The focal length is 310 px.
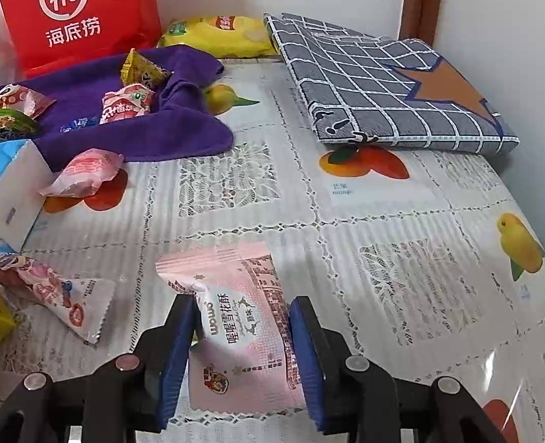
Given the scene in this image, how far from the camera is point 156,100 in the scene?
0.959 feet

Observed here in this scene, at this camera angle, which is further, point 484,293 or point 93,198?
point 93,198

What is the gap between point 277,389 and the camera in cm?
10.9

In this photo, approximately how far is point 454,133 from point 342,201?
0.525ft

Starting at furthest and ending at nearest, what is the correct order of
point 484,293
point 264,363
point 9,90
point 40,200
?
1. point 9,90
2. point 40,200
3. point 484,293
4. point 264,363

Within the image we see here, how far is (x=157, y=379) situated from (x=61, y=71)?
0.473 meters

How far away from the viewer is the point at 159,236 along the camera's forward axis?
206 millimetres

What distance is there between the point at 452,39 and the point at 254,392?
1.930 ft

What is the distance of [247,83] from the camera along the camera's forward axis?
0.354 m

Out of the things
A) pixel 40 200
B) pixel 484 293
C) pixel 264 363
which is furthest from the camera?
pixel 40 200

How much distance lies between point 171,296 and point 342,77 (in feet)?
0.964

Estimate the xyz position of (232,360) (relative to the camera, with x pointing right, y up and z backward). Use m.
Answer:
(-0.014, -0.051, -0.107)

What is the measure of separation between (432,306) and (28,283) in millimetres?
261

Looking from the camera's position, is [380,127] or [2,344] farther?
[380,127]

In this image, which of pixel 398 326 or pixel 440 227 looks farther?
pixel 440 227

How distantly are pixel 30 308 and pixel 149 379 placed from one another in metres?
0.163

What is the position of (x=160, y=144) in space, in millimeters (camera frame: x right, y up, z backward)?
(-96, 67, -252)

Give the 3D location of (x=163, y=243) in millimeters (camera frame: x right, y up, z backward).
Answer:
(-74, -15, -203)

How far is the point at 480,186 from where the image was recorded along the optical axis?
0.258 meters

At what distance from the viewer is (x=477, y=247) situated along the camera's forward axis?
0.684 feet

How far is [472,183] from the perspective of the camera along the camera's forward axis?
25.9 centimetres

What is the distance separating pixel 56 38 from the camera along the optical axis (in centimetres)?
31.7

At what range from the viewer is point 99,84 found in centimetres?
36.1
